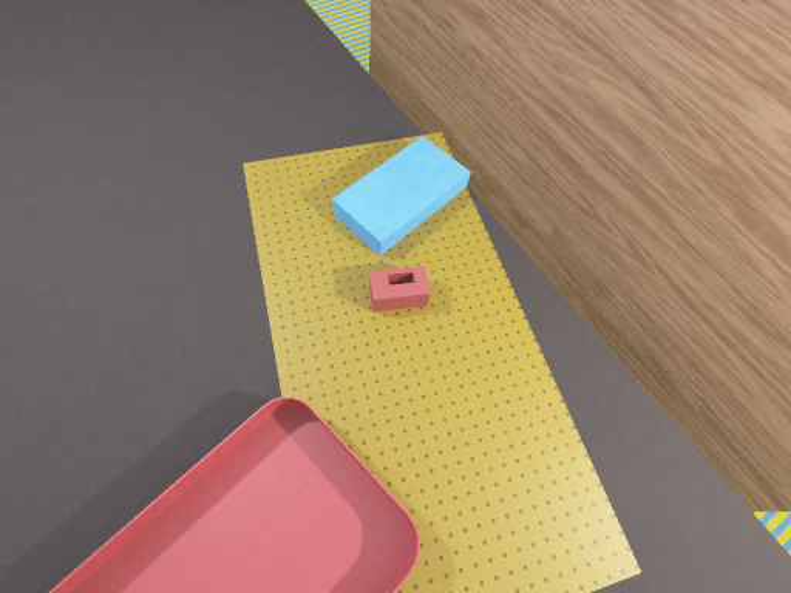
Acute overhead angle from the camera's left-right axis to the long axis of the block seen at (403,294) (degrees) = 9
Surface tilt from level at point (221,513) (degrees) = 0
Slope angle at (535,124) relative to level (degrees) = 90
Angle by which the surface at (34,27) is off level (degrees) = 0
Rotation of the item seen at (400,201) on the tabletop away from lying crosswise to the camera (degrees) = 45
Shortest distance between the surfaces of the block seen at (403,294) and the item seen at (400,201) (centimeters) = 4
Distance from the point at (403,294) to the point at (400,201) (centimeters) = 13
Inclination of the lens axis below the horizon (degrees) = 63
